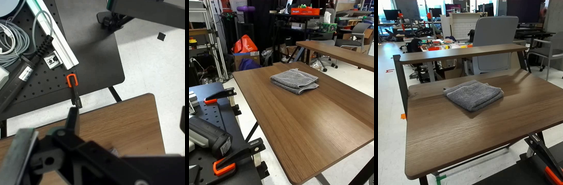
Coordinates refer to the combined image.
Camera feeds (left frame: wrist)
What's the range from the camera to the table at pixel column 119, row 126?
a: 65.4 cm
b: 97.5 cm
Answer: a
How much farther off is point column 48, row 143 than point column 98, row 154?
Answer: 2.4 cm
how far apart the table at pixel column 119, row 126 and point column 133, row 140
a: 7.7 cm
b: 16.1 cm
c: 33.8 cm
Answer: a
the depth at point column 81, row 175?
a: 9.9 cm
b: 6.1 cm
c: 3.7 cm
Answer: a
